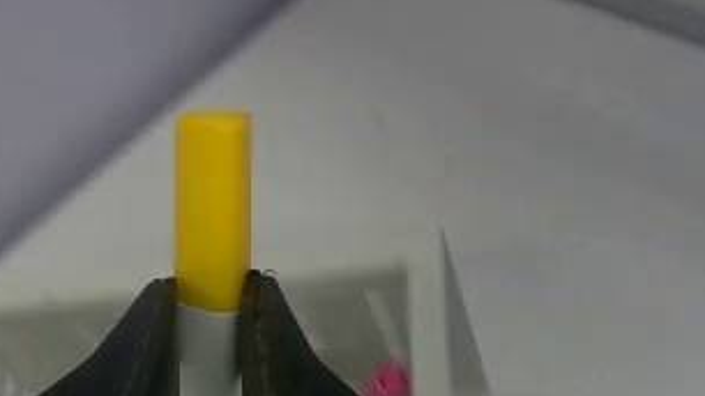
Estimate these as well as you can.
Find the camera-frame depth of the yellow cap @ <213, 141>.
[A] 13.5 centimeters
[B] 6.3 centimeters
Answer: [A] 13.5 centimeters
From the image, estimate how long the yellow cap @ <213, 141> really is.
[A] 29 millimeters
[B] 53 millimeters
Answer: [A] 29 millimeters
